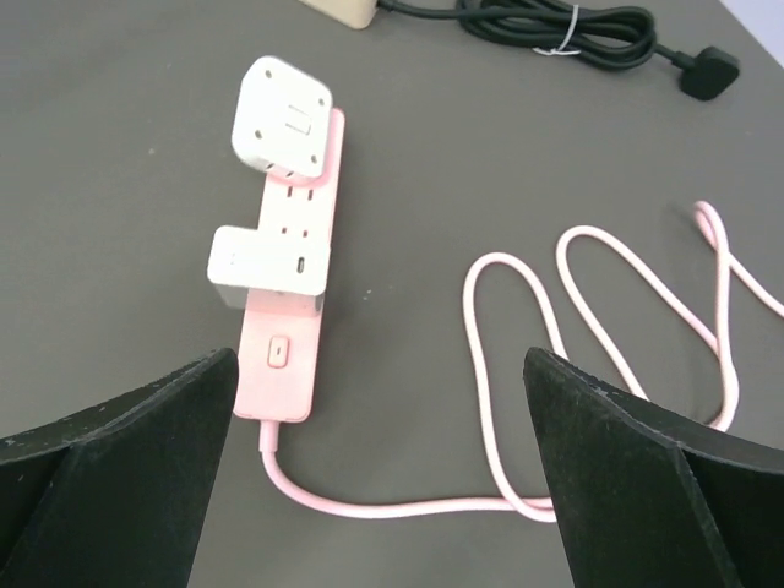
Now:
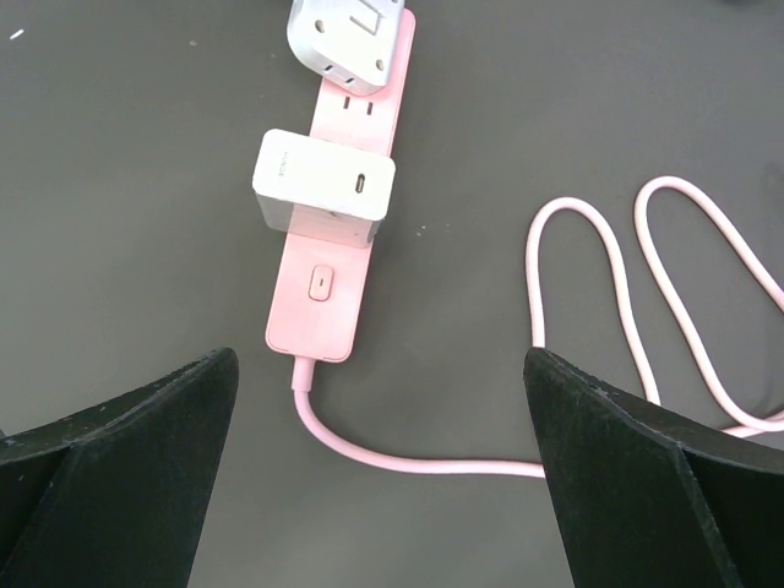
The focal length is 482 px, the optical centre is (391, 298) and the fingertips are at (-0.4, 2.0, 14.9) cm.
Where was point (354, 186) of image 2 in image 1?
[296, 268]
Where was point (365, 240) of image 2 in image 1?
[314, 310]
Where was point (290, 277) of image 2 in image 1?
[250, 349]
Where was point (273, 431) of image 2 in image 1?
[245, 494]
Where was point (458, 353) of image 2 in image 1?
[411, 402]
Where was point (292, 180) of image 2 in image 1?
[242, 268]
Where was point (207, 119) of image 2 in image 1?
[166, 214]
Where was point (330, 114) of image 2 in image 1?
[275, 204]
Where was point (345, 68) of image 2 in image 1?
[284, 167]
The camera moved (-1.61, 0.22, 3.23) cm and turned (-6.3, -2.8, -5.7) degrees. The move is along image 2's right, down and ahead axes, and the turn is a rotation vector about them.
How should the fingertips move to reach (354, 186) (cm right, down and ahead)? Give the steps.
Same point in image 1: (296, 268)
Lens distortion: small
Corrected for the turn = (296, 268) rotated by (6.3, 2.8, 5.7) degrees = (325, 207)
Shift in x = 325 - 354 = -29 px
Pixels from centre = 325 - 391 = -66 px
Depth = (focal length * move right - pixels from centre * move ahead) / shift = (482 * (-1.61) - (-66) * 3.23) / (-29) = (-776.02 - (-213.18)) / (-29) = -562.84 / (-29) = 19.4 cm
Right of the camera = (x - centre x) * depth / focal length = (354 - 391) * 19.4 / 482 = -1.5 cm
Down from the camera = (y - centre y) * depth / focal length = (186 - 298) * 19.4 / 482 = -4.5 cm
Offset = (right, down, depth) - fingertips = (-1.5, -4.5, 19.4) - (-0.4, 2.0, 14.9) = (-1.1, -6.5, 4.5) cm
If I closed now, would that point be between the fingertips? no
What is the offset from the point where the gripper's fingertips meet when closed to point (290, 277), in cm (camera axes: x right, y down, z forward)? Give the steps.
Same point in image 1: (250, 349)
Lens distortion: small
Corrected for the turn = (250, 349) rotated by (6.3, 2.8, 5.7) degrees = (274, 283)
Shift in x = 274 - 290 = -16 px
Pixels from centre = 274 - 391 = -117 px
Depth = (focal length * move right - pixels from centre * move ahead) / shift = (482 * (-1.61) - (-117) * 3.23) / (-16) = (-776.02 - (-377.91)) / (-16) = -398.11 / (-16) = 24.9 cm
Right of the camera = (x - centre x) * depth / focal length = (290 - 391) * 24.9 / 482 = -5.2 cm
Down from the camera = (y - centre y) * depth / focal length = (277 - 298) * 24.9 / 482 = -1.1 cm
Offset = (right, down, depth) - fingertips = (-5.2, -1.1, 24.9) - (-0.4, 2.0, 14.9) = (-4.8, -3.1, 10.0) cm
If I closed now, would that point be between the fingertips? no
